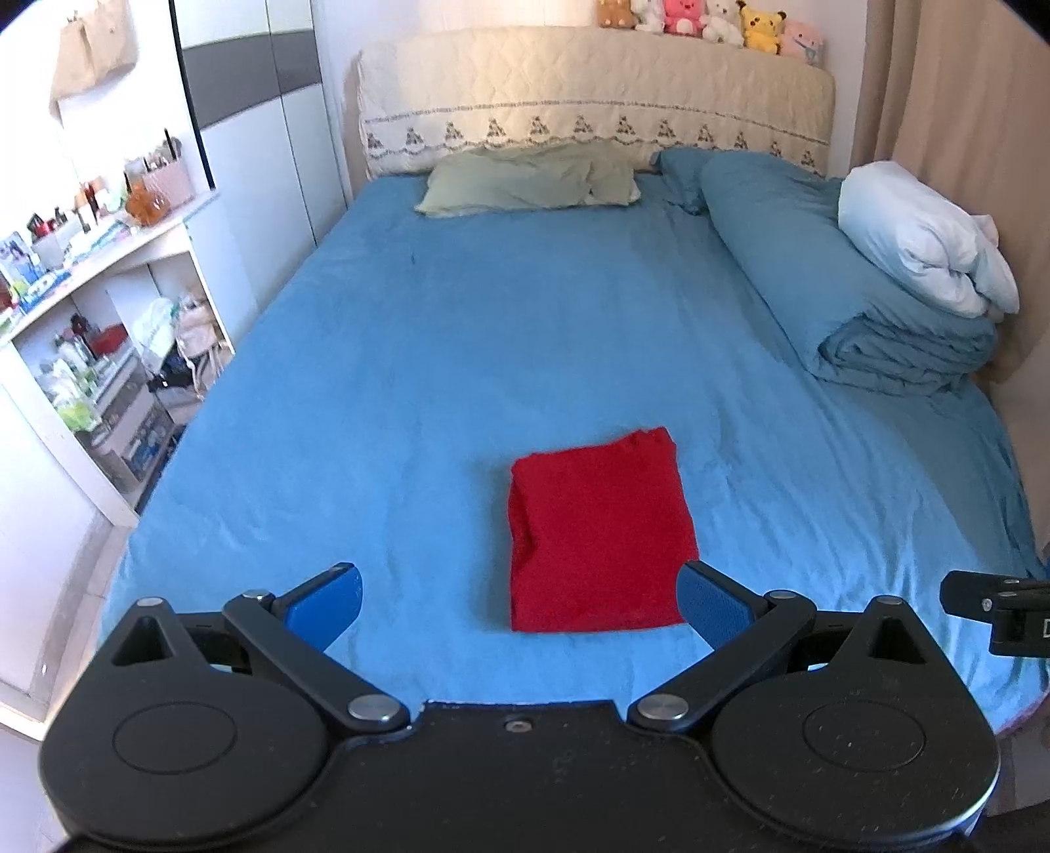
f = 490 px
(1) Going from the white pillow at x=919, y=243 to the green pillow at x=532, y=178, what are the camera-frame left/right, up/down and forward/back distances? (in millimeters)
Solution: Left: 707 millimetres / up: 447 millimetres / forward: 680 millimetres
(2) The small red garment at x=598, y=532 is the goal: which vertical direction on screen gets the white pillow at x=919, y=243 there?
Solution: Down
(3) Based on the image, is the small red garment at x=598, y=532 less than 500 millimetres across?
Solution: Yes
(4) In terms of the image's left and right, which way does the white pillow at x=919, y=243 go to reach the small red garment at x=598, y=532?
Solution: Left
(5) Judging by depth from the camera, is the small red garment at x=598, y=532 farther or closer than the green pillow at x=532, y=178?
Solution: Closer
